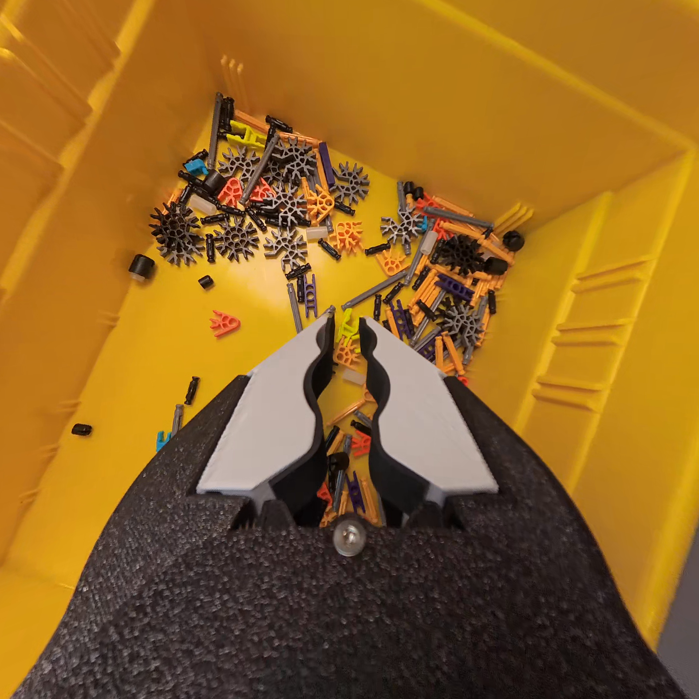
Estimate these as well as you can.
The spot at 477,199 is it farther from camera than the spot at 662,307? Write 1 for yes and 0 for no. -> 1
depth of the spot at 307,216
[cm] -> ~15.7 cm.
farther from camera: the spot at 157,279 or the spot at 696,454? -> The spot at 157,279.
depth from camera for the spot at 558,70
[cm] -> ~9.3 cm.
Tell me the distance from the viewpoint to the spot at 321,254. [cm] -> ~15.9 cm.
